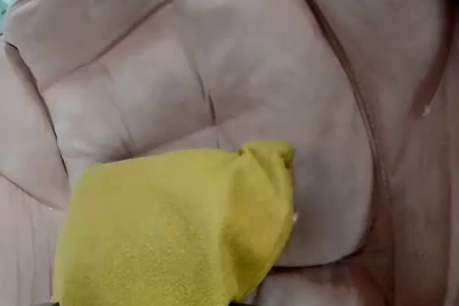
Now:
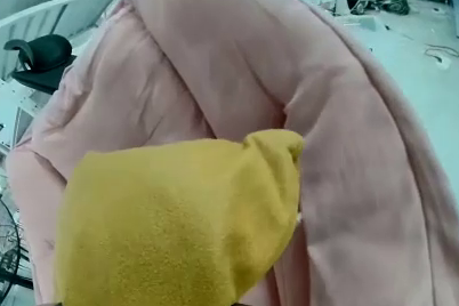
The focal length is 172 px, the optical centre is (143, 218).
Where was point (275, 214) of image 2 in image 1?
moved
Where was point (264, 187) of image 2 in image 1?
moved
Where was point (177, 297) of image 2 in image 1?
moved
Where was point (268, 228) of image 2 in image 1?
moved
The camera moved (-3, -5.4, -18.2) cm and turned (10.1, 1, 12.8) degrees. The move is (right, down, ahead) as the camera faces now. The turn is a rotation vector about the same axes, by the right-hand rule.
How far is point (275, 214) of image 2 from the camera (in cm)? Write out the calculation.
Match in image 1: it moved, so can't triangulate
Depth by eye ≈ 7.4 cm
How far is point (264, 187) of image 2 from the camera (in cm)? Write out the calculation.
Match in image 1: it moved, so can't triangulate
Depth by eye ≈ 7.5 cm
